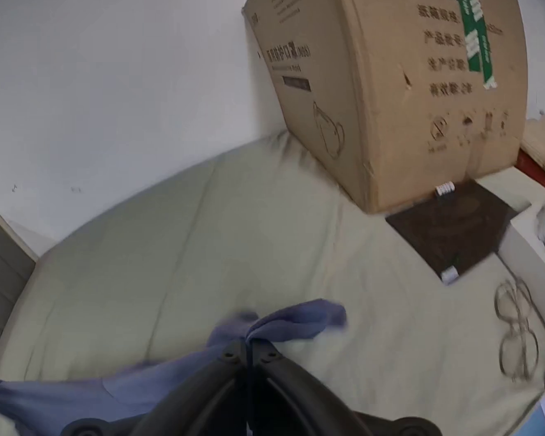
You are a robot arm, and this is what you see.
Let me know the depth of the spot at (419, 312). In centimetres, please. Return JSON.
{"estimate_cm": 24.5}
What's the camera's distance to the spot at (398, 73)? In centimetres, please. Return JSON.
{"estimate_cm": 25.8}
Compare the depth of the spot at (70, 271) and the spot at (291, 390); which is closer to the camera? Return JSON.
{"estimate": "spot at (291, 390)"}
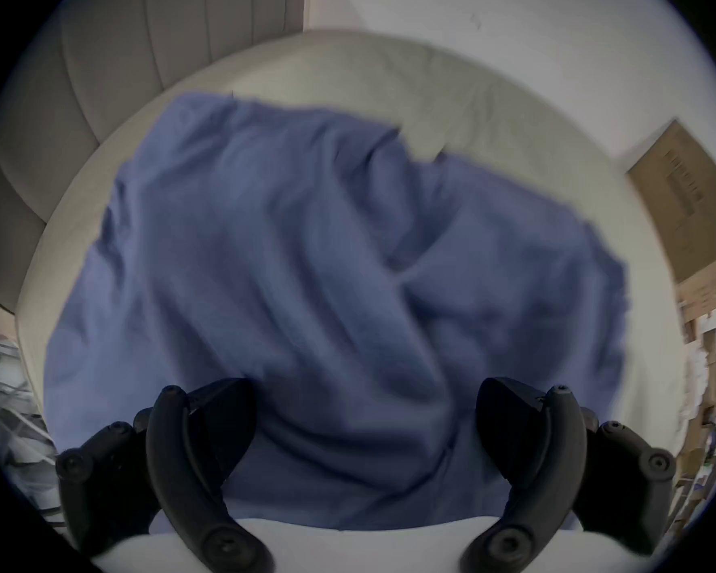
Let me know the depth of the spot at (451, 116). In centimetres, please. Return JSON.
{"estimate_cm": 18.2}
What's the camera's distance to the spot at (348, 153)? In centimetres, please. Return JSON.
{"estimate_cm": 13.5}
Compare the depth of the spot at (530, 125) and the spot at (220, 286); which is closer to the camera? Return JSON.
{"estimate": "spot at (220, 286)"}
